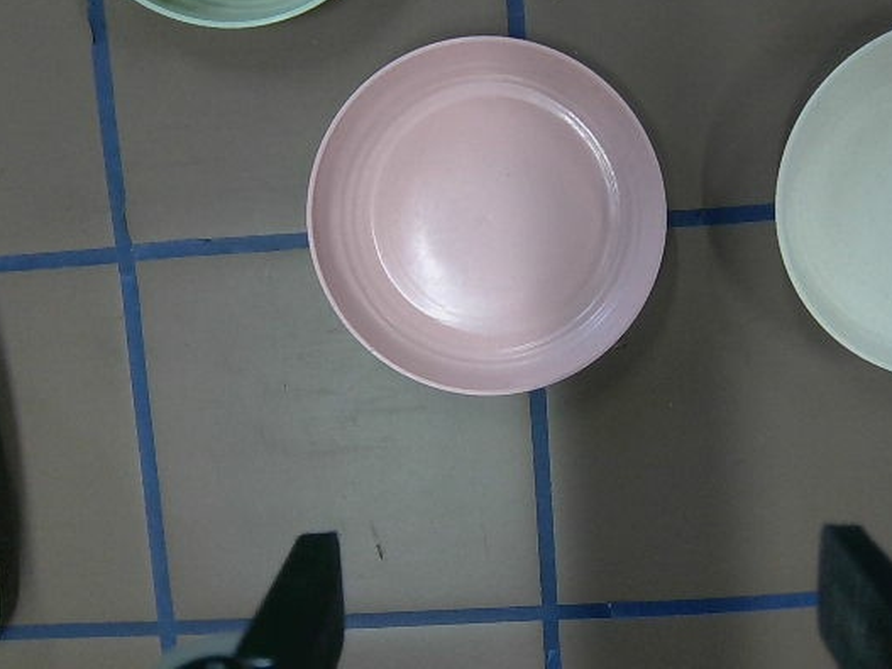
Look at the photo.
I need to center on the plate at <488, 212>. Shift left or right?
I'm going with left.
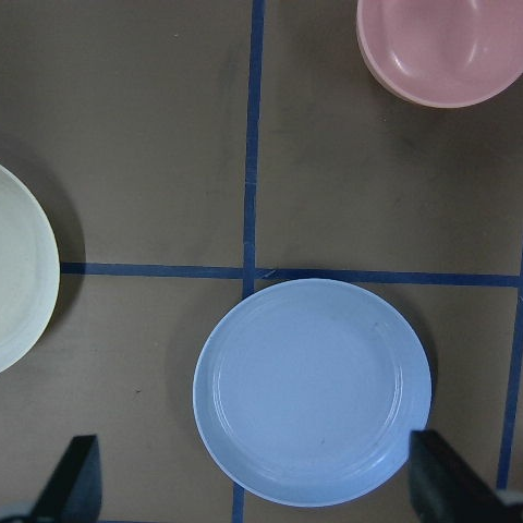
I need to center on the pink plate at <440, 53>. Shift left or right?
I'm going with right.
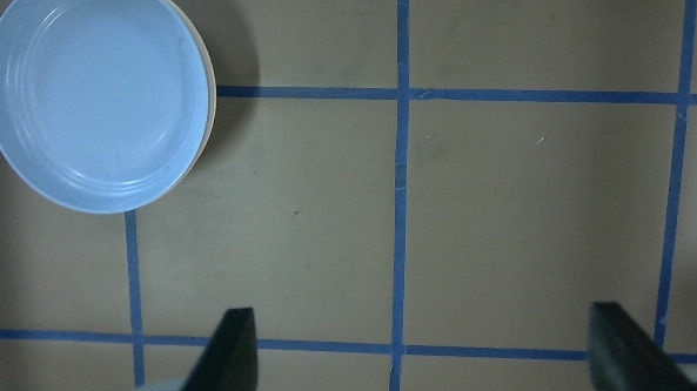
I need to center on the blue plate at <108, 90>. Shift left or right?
I'm going with left.
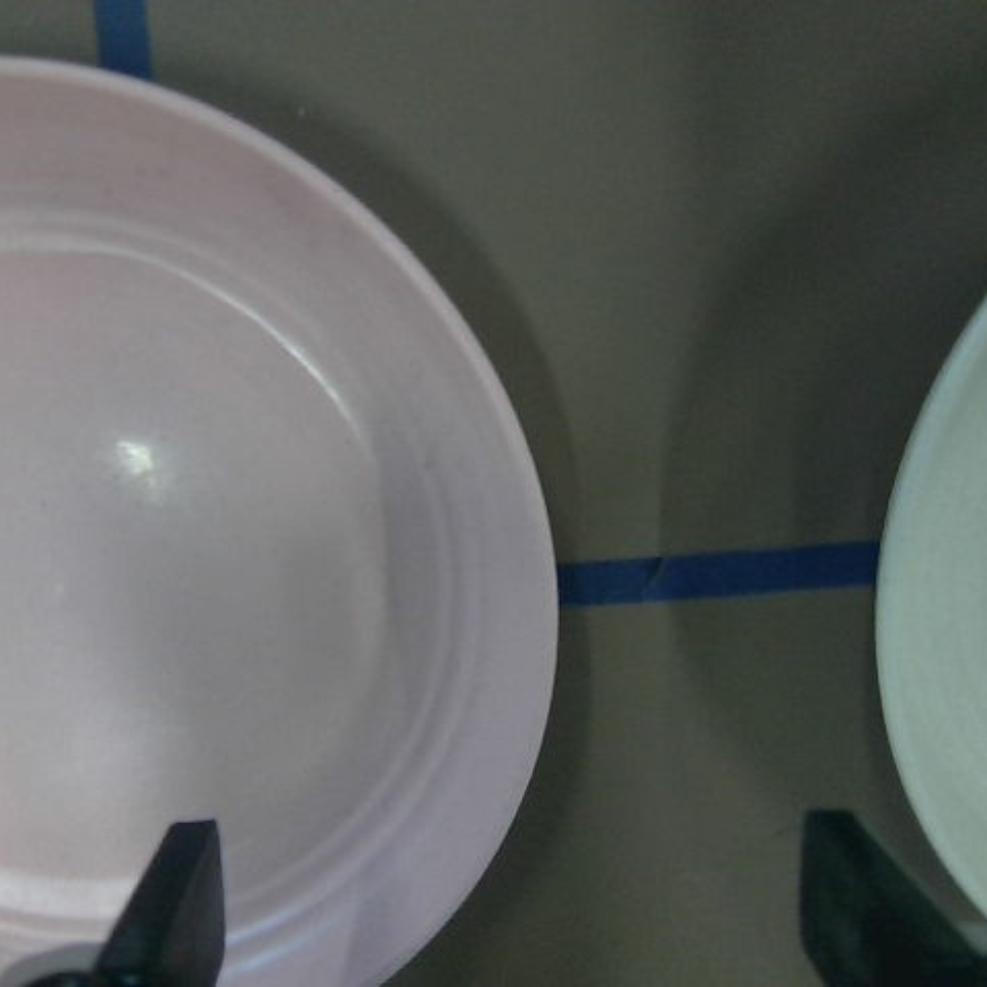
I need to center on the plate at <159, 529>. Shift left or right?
I'm going with left.
